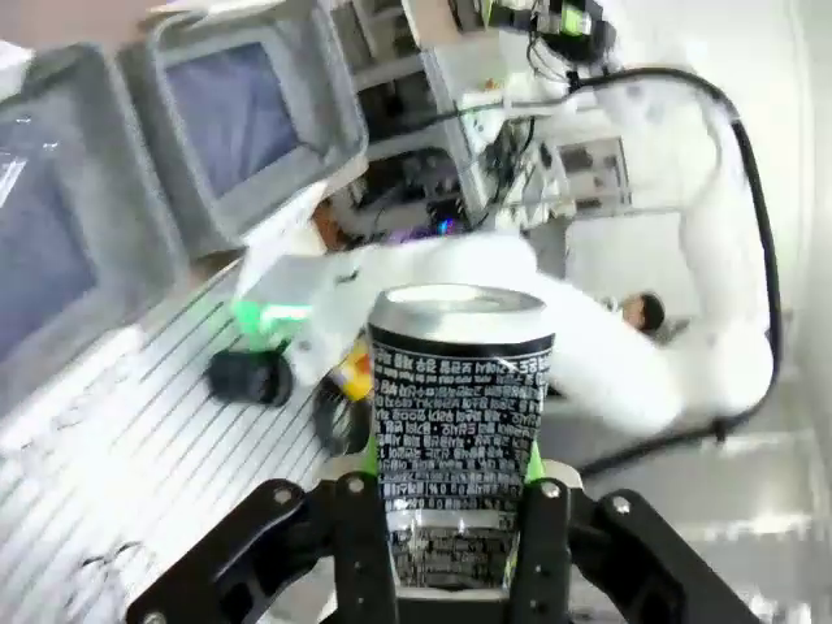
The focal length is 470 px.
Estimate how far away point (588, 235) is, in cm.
292.5
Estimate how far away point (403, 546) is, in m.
0.115
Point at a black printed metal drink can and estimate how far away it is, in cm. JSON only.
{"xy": [460, 354], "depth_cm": 10.2}
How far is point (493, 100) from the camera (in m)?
1.513
